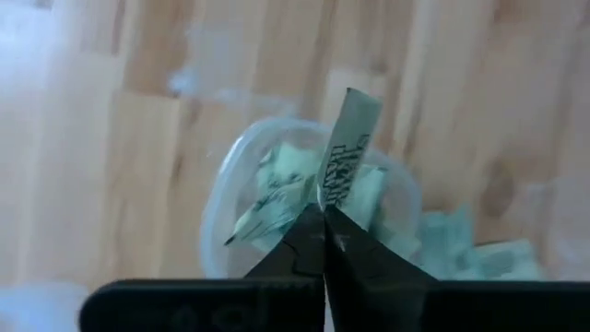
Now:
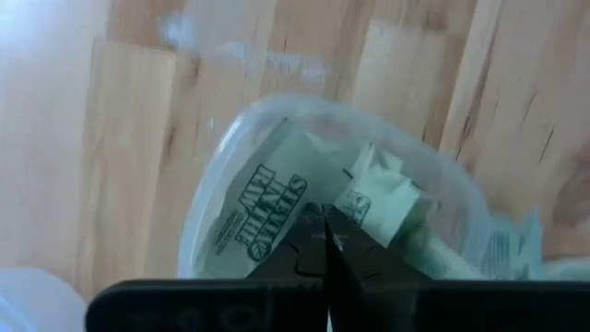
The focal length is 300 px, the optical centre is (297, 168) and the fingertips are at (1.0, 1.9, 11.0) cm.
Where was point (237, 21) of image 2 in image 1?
[228, 73]
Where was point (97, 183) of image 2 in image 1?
[117, 207]
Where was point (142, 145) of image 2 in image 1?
[154, 173]
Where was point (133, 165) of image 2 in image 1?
[147, 190]
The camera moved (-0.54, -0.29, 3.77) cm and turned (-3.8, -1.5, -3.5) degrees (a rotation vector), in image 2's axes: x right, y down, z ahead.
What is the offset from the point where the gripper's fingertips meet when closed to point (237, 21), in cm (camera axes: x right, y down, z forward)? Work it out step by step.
In image 1: (228, 73)
Lens distortion: small
Corrected for the turn = (228, 73) rotated by (3.8, 1.5, 3.5) degrees = (241, 47)
Disparity in y = 47 - 21 = 26 px
Pixels from centre = 47 - 168 = -121 px
Depth = (focal length · move down - pixels from centre · move ahead) / disparity = (300 · (-0.29) - (-121) · 3.77) / 26 = (-87 - (-456.17)) / 26 = 369.17 / 26 = 14.2 cm
Right of the camera = (x - centre x) · depth / focal length = (237 - 297) · 14.2 / 300 = -2.8 cm
Down from the camera = (y - centre y) · depth / focal length = (21 - 168) · 14.2 / 300 = -7.0 cm
From the fingertips = (right, down, depth) - fingertips = (-2.8, -7.0, 14.2) - (1.0, 1.9, 11.0) = (-3.8, -8.9, 3.2) cm
Would the fingertips close on that exact spot? no
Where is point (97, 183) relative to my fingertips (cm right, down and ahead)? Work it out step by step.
In image 1: (117, 207)
Lens distortion: small
Corrected for the turn = (117, 207) rotated by (3.8, 1.5, 3.5) degrees = (127, 176)
Disparity in x = 127 - 97 = 30 px
Pixels from centre = 127 - 297 = -170 px
Depth = (focal length · move right - pixels from centre · move ahead) / disparity = (300 · (-0.54) - (-170) · 3.77) / 30 = (-162 - (-640.9)) / 30 = 478.9 / 30 = 16.0 cm
Right of the camera = (x - centre x) · depth / focal length = (97 - 297) · 16.0 / 300 = -10.7 cm
Down from the camera = (y - centre y) · depth / focal length = (183 - 168) · 16.0 / 300 = 0.8 cm
From the fingertips = (right, down, depth) - fingertips = (-10.7, 0.8, 16.0) - (1.0, 1.9, 11.0) = (-11.7, -1.1, 5.0) cm
Would the fingertips close on that exact spot? no
